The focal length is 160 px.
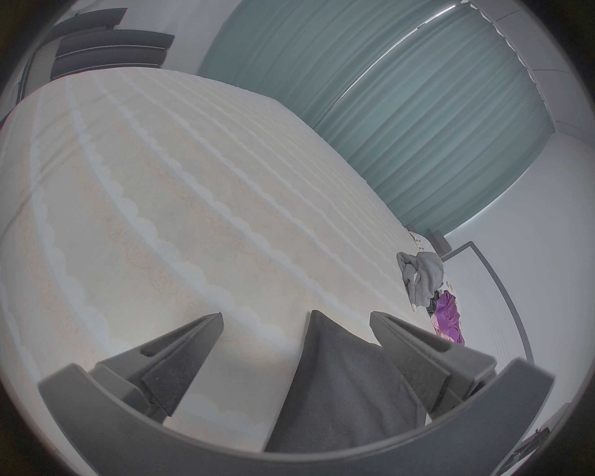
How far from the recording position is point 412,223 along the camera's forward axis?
1445 mm

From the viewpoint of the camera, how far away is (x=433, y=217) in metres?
1.322

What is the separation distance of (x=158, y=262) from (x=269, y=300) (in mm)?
101

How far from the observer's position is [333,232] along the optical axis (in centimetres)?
29.4

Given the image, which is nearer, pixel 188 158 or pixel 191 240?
pixel 191 240

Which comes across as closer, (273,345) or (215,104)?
(273,345)

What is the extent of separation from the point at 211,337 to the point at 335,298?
0.160 meters

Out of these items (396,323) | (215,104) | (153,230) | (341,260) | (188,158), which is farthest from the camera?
(215,104)

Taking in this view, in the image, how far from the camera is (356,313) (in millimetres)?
211

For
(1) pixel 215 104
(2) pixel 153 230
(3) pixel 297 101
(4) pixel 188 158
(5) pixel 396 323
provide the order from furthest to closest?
(3) pixel 297 101
(1) pixel 215 104
(4) pixel 188 158
(2) pixel 153 230
(5) pixel 396 323

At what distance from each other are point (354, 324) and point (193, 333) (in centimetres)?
19.6

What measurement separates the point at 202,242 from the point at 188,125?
225mm

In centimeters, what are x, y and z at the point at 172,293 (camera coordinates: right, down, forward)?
(-9.1, 4.0, 9.6)

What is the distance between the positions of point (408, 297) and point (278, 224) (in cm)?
42.2

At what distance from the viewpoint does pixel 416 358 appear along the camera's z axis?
4.7 centimetres

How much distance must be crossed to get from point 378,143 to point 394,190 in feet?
1.469

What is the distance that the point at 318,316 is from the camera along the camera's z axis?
0.159 metres

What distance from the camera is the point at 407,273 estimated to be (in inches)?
16.78

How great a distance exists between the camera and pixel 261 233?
185 millimetres

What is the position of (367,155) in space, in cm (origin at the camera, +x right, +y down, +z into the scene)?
(60.8, -71.9, 123.1)

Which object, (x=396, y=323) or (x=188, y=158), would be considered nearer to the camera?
(x=396, y=323)

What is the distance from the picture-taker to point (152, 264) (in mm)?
96

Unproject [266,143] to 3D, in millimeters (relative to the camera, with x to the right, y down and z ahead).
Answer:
(-72, -218, 334)
